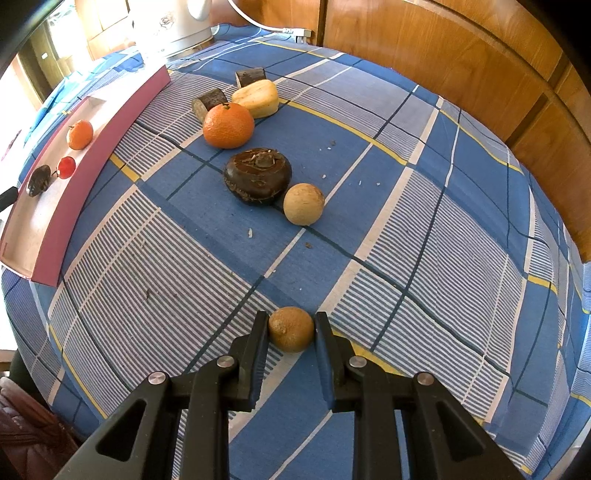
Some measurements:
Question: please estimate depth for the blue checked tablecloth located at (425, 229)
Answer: 15.0 cm.

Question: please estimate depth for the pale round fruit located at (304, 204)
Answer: 13.0 cm.

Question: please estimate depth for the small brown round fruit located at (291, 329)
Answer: 10.8 cm.

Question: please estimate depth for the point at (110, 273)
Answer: 12.5 cm.

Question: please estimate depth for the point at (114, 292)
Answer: 12.1 cm.

